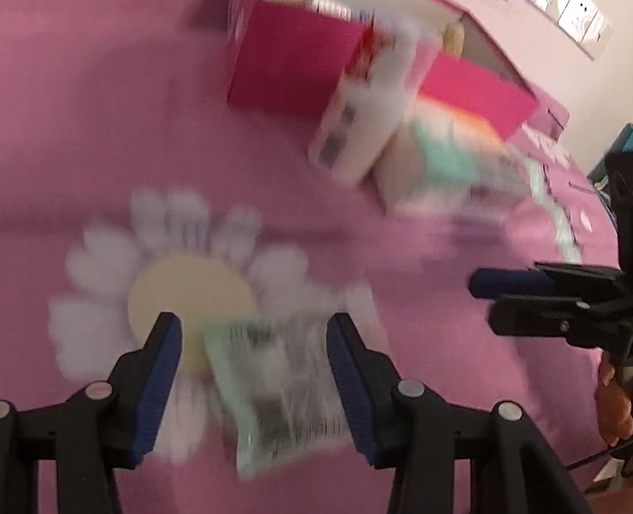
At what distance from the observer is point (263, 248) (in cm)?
19.0

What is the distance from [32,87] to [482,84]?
1.180ft

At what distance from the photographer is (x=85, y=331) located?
131 mm

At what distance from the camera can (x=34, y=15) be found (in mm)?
214

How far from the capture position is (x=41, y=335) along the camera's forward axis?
0.394 feet

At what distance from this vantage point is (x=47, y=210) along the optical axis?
14.8 centimetres

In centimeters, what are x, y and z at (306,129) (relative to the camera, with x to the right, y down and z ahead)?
(-0.5, -9.6, 25.8)

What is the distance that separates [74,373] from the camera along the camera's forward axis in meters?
0.120

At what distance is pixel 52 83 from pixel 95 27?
0.111 meters

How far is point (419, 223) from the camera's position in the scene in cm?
24.2

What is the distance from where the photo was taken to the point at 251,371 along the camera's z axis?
149 mm

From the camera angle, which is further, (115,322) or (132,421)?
(115,322)

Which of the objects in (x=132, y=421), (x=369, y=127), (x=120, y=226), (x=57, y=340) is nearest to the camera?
(x=132, y=421)

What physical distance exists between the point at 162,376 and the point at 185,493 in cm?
7.6

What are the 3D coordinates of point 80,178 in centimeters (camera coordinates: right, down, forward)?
(-13.2, -4.3, 16.4)

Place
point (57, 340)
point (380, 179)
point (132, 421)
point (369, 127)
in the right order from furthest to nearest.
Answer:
point (380, 179) > point (369, 127) > point (57, 340) > point (132, 421)

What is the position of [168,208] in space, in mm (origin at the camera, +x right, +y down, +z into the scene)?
(-74, -24, 167)

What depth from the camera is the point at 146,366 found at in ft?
0.250

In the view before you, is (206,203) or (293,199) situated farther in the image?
(293,199)

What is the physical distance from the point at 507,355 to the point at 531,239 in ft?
0.476

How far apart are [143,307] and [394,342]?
0.433 feet

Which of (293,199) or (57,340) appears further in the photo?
(293,199)

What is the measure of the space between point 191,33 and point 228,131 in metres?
0.159
